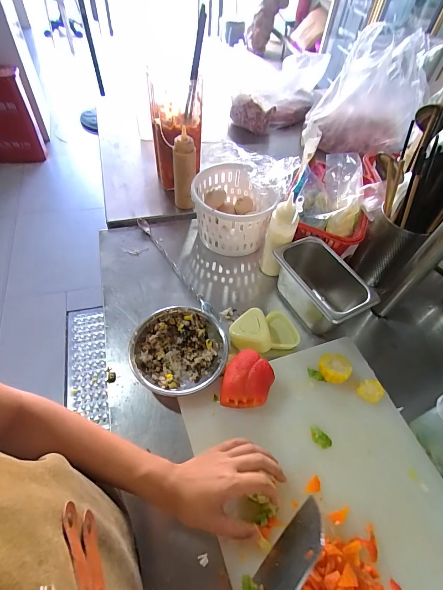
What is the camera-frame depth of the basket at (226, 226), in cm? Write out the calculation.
Edges: (235, 163), (235, 257)
Real size across the view ≈ 19.6 cm
Size in the image = 257 − 163 = 94 px
Focal length ≈ 320 px
Distance from the camera = focal length × real size ÷ size in the image = 320 × 19.6 ÷ 94 = 66.7 cm
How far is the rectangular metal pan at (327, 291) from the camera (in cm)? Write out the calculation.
Edges: (287, 244), (348, 319)
Real size across the view ≈ 17.3 cm
Size in the image = √((348 − 287)² + (319 − 244)²) = 97 px
Distance from the camera = focal length × real size ÷ size in the image = 320 × 17.3 ÷ 97 = 57.1 cm
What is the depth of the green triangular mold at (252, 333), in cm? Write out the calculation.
Edges: (256, 307), (256, 351)
Real size across the view ≈ 7.4 cm
Size in the image = 351 − 307 = 44 px
Distance from the camera = focal length × real size ÷ size in the image = 320 × 7.4 ÷ 44 = 53.8 cm
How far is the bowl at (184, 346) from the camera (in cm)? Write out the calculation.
Edges: (128, 351), (228, 351)
Real size across the view ≈ 16.1 cm
Size in the image = 228 − 128 = 100 px
Distance from the camera = focal length × real size ÷ size in the image = 320 × 16.1 ÷ 100 = 51.5 cm
